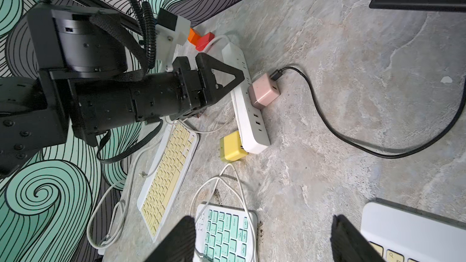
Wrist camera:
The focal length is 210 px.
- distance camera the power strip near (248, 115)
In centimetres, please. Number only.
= 32.8
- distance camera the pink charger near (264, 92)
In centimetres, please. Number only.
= 33.9
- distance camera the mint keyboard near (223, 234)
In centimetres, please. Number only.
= 33.9
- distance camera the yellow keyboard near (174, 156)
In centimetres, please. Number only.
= 50.4
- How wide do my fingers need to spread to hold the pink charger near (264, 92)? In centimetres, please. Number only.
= 5.1
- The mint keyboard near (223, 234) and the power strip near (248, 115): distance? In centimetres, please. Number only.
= 18.8
